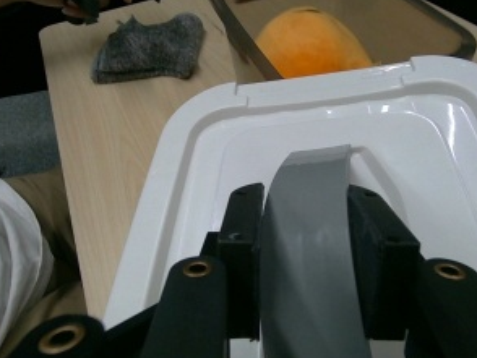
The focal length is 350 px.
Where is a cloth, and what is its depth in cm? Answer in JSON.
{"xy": [154, 51], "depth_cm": 46.7}
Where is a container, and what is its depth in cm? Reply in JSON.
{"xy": [403, 29], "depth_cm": 32.8}
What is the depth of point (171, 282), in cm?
6.5
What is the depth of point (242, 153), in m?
0.167
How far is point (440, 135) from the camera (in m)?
0.157
